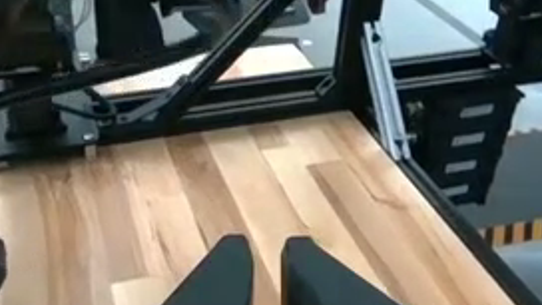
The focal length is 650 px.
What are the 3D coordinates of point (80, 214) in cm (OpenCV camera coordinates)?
(-18.4, 6.0, 60.9)

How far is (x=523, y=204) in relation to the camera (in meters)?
2.117

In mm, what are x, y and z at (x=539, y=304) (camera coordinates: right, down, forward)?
(223, 127, 558)

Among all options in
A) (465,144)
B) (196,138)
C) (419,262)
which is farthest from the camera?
(465,144)

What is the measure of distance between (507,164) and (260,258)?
190.4cm

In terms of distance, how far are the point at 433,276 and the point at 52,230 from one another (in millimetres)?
346

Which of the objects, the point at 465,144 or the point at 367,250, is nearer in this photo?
the point at 367,250

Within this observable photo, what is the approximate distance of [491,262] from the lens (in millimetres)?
594

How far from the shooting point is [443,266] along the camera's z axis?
0.585 metres

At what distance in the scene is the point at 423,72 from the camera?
85.4 cm

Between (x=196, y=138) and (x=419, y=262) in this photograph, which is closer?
(x=419, y=262)

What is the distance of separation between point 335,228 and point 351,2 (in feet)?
0.842

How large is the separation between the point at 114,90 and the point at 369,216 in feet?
1.160

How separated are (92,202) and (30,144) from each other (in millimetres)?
103

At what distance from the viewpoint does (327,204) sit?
64.6 centimetres

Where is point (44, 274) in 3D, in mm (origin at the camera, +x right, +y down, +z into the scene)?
(-195, 105, 541)

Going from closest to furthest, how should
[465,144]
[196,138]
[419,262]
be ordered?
[419,262] < [196,138] < [465,144]

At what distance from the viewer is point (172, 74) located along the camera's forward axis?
0.842m

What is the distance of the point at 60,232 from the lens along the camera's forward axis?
0.586 metres

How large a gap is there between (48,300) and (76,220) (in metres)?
0.100

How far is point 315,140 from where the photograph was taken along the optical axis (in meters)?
0.741

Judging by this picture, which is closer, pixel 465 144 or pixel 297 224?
pixel 297 224

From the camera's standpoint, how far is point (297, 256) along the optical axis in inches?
3.88
